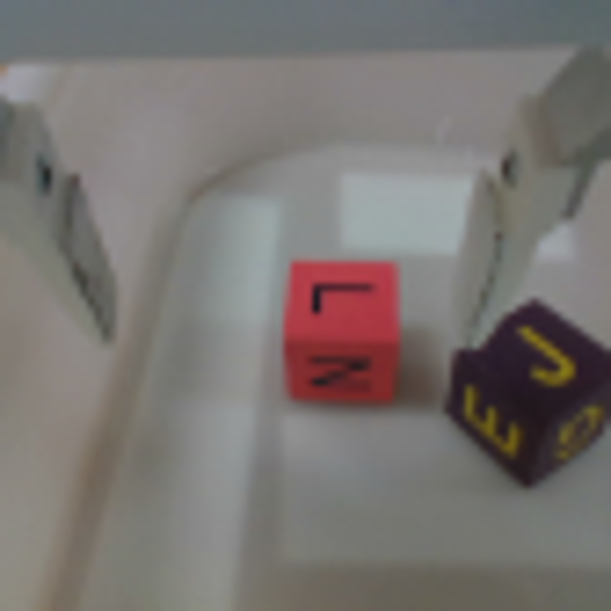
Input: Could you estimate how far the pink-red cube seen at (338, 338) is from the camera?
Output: 23.1 centimeters
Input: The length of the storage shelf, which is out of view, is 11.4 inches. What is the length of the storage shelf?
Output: The storage shelf is 11.4 inches long.
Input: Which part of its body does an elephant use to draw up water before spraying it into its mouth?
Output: An elephant uses its trunk to draw up water.
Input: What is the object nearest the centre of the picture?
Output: A red lettered cube.
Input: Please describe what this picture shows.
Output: The picture shows two lettered cubes, one red and one dark purple, on a pale, smooth surface between the two jaws of a gripper.
